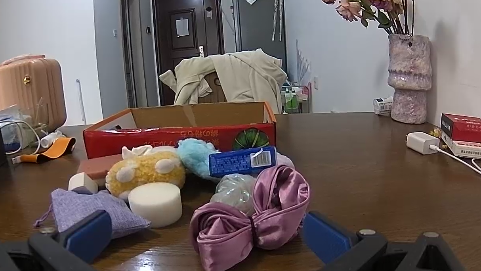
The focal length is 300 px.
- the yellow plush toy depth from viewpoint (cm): 36.4
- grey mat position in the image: Grey mat not found
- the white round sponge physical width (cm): 5.6
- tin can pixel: Tin can not found
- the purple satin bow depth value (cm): 24.4
